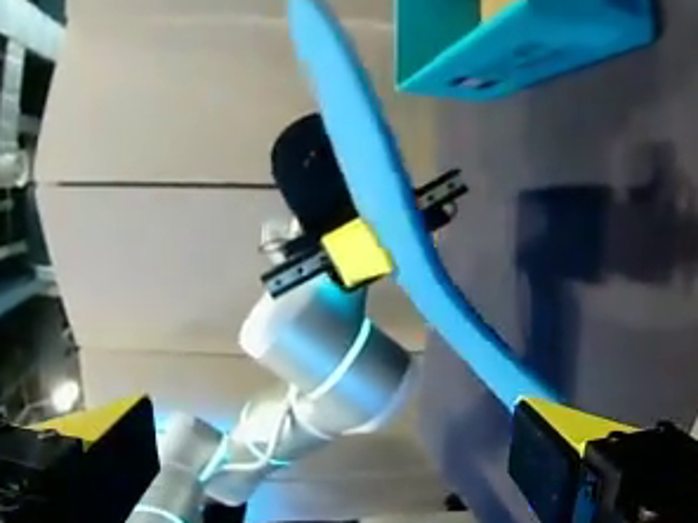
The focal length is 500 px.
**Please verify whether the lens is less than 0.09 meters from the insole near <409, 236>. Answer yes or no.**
No

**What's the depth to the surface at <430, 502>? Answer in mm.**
Approximately 2147 millimeters.

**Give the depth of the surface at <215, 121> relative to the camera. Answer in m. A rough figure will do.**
1.59 meters from the camera.

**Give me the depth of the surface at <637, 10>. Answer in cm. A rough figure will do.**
33 centimeters or so.

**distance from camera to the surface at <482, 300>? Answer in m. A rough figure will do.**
It's about 0.72 meters away.

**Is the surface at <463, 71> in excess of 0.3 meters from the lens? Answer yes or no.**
Yes

